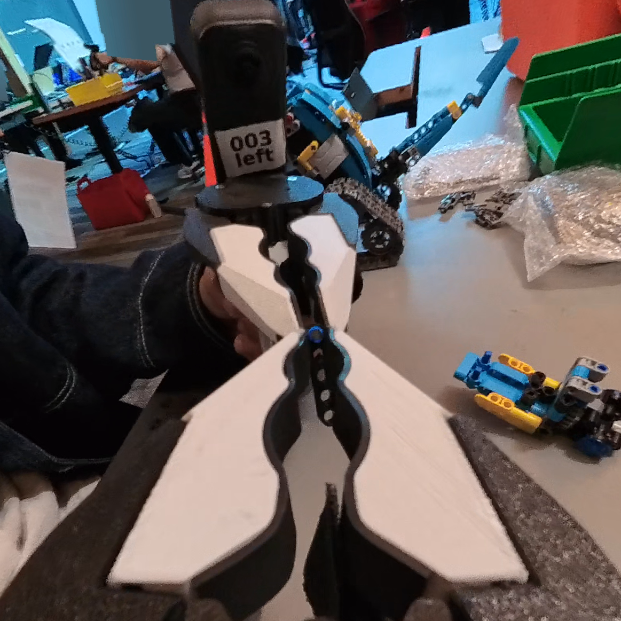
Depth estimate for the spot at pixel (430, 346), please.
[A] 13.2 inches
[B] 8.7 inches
[A]
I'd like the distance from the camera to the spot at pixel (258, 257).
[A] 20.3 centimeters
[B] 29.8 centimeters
[A]
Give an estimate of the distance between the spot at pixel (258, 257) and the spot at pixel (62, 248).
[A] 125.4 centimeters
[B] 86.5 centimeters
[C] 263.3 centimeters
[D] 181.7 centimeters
[C]
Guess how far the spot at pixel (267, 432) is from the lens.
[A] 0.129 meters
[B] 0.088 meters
[B]
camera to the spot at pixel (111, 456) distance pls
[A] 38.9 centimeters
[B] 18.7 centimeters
[A]
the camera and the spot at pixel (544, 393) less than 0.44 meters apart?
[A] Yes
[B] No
[A]
